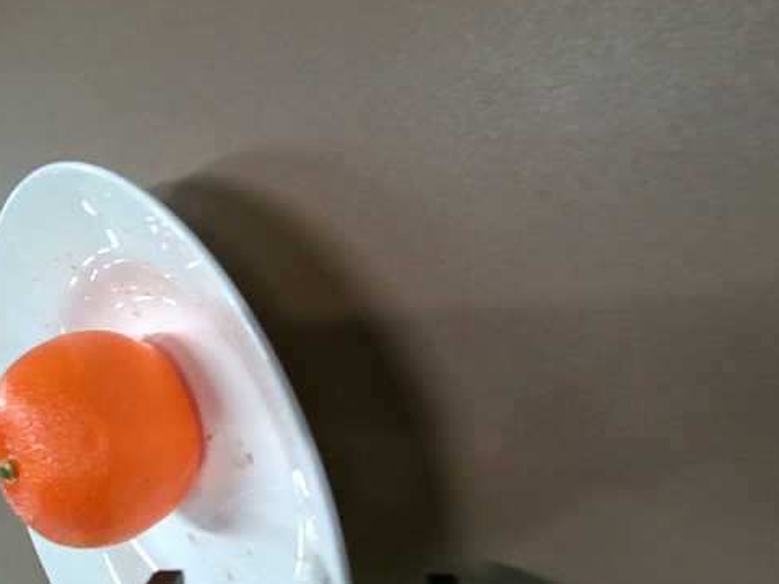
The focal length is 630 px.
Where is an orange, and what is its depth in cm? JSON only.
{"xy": [93, 422], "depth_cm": 19.4}
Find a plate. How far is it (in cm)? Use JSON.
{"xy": [90, 254], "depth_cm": 22.7}
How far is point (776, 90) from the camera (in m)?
0.101
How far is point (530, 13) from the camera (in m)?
0.123
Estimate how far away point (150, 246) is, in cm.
20.1
